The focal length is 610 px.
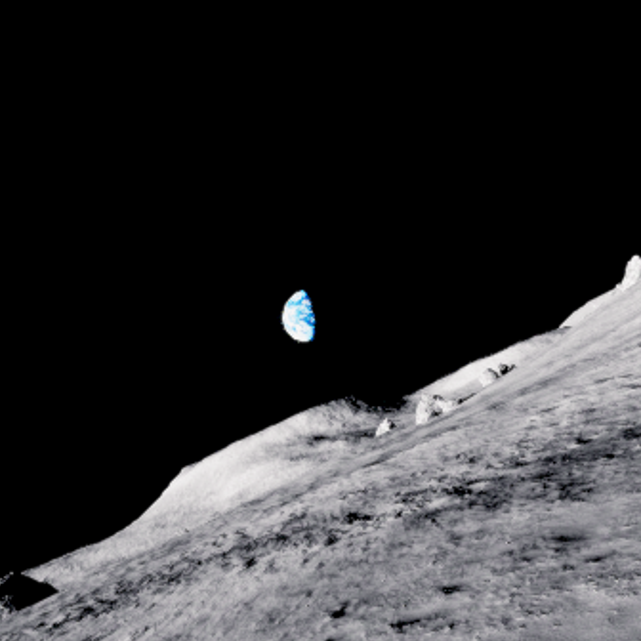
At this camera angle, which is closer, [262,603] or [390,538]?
[262,603]

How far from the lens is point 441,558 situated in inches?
436

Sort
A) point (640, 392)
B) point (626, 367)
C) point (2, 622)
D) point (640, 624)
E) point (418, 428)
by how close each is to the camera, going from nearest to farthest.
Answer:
point (640, 624) → point (640, 392) → point (626, 367) → point (2, 622) → point (418, 428)

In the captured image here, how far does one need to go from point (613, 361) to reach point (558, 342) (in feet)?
139

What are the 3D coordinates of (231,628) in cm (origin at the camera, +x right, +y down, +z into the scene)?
(-194, 683, 1276)

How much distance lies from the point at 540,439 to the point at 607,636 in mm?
16405

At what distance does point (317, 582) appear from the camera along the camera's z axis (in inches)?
538

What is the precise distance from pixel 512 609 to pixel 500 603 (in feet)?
1.19

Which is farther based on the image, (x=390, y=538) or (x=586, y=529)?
(x=390, y=538)

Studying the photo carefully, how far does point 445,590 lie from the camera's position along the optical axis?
902cm

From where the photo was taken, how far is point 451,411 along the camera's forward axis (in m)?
74.4

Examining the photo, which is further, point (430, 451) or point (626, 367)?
point (430, 451)

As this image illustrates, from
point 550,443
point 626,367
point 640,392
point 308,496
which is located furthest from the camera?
point 308,496

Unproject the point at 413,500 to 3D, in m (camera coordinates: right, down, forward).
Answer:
(3.16, 6.27, 20.22)

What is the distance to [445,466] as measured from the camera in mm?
25572

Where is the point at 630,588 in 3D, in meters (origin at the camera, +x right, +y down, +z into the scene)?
(3.37, 2.95, 6.34)

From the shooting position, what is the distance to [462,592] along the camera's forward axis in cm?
859

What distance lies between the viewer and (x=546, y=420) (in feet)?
81.7

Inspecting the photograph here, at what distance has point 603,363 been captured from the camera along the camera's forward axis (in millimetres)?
34544

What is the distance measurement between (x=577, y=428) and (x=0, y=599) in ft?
258

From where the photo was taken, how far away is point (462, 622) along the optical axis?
7402mm

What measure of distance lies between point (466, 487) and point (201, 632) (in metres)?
8.77

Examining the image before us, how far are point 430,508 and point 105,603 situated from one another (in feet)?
77.4
